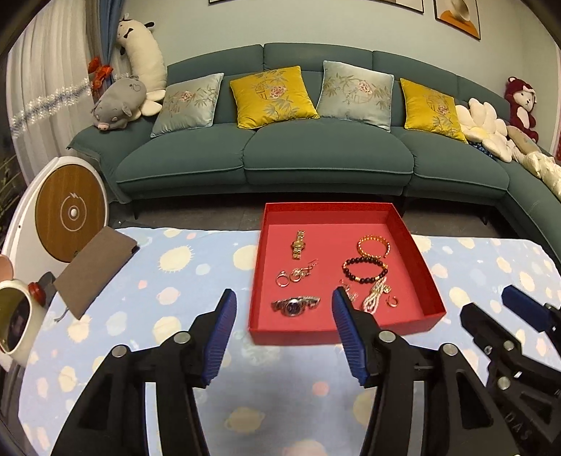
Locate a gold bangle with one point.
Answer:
(374, 246)

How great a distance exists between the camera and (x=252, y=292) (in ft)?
0.82

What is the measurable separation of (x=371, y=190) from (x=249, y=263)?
71.8 centimetres

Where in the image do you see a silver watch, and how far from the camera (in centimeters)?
[295, 305], 27.0 centimeters

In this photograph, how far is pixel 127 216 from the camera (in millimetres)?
1145

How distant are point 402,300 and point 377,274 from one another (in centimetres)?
5.9

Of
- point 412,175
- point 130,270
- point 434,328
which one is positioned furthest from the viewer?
point 412,175

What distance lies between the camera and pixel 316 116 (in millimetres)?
1052

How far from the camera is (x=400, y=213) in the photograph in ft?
3.28

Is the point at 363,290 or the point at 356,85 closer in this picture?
the point at 363,290

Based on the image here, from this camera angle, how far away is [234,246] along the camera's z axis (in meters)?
0.38

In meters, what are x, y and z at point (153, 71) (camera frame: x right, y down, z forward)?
(-0.904, -1.122, 1.112)

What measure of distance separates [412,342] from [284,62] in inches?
57.70

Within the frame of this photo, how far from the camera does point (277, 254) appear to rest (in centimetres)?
36.1

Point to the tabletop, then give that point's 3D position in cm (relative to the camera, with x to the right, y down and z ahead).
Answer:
(182,270), at (-16.1, 6.8, 34.1)

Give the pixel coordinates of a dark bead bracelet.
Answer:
[365,270]

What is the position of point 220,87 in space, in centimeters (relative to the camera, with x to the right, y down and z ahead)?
(-35.6, -83.6, 110.8)

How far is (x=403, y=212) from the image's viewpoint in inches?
39.37

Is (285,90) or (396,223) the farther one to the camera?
(285,90)

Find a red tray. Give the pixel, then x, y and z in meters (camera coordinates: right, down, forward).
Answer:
(410, 248), at (0.202, 0.030, 0.307)

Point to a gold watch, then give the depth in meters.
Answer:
(298,244), 0.362 meters

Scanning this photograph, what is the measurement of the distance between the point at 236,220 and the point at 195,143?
413mm

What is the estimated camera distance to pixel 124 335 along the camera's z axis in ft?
0.79
